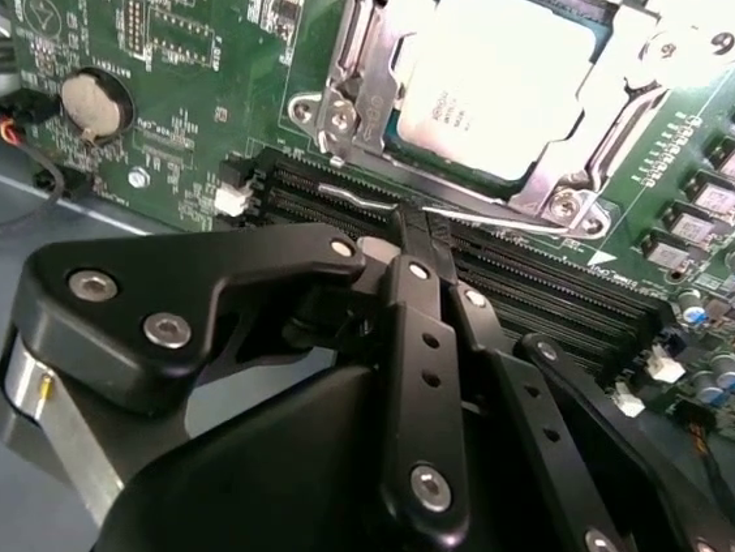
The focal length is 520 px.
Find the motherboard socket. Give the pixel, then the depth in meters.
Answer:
(348, 98), 0.144 meters

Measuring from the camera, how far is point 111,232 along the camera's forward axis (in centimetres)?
18.6

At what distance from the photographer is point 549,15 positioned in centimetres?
11.9

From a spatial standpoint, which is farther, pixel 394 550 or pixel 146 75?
pixel 146 75

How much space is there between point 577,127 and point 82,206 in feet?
0.556

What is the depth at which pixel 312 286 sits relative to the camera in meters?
0.105

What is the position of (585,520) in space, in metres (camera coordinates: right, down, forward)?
(0.029, 0.032, 0.068)

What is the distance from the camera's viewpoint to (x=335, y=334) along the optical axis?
111 mm

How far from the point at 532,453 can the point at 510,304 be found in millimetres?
105

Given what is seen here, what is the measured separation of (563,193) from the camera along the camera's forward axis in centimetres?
14.6

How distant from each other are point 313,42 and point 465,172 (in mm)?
56

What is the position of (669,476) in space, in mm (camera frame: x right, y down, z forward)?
(53, 35, 90)

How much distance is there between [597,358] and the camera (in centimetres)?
18.2

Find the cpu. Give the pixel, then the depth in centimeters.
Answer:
(501, 85), 13.0 centimeters

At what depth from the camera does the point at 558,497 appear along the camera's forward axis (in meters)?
0.069

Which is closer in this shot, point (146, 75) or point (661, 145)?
point (661, 145)

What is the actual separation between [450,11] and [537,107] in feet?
0.107

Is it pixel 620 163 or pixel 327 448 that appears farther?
pixel 620 163

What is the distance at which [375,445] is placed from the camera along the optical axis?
0.226 ft
